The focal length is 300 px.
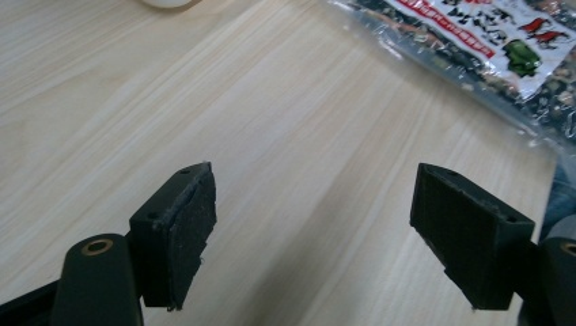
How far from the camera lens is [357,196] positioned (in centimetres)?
15.8

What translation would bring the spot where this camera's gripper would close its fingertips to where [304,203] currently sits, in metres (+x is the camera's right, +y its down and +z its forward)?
(-0.001, 0.013, 0.039)

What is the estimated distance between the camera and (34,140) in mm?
150

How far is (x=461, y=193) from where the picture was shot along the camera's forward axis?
0.079m

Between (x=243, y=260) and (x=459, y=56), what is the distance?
186 millimetres

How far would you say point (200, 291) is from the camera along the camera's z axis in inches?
5.05

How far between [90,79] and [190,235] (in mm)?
145

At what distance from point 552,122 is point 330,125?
0.138 m

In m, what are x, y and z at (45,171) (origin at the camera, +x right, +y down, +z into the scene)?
(-0.119, 0.004, 0.143)

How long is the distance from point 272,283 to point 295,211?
3.6cm

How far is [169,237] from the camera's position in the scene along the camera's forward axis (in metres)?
0.067

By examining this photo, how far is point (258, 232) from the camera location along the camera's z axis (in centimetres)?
14.3

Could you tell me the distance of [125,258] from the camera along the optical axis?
6.0 centimetres

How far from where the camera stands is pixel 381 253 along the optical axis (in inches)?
5.73

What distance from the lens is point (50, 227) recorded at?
132 millimetres

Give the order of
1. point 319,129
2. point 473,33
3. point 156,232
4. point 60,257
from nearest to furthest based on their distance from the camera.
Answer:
1. point 156,232
2. point 60,257
3. point 319,129
4. point 473,33

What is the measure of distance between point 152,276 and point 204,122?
0.366 feet

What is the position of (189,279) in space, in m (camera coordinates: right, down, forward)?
(-0.026, 0.031, 0.078)

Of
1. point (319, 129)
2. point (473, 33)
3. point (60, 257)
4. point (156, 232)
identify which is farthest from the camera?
point (473, 33)

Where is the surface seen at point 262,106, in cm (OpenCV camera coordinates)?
(-1.5, -3.4, 17.7)

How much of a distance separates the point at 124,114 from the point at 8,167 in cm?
5.7

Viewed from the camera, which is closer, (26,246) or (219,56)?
(26,246)

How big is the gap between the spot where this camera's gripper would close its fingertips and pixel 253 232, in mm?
47

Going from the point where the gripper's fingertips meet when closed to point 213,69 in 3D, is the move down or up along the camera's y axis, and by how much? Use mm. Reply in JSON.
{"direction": "up", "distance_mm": 66}

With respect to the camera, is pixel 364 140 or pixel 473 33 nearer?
pixel 364 140

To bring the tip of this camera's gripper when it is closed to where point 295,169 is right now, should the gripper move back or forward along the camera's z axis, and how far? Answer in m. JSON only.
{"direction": "forward", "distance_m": 0.047}

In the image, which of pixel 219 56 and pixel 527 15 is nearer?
pixel 219 56
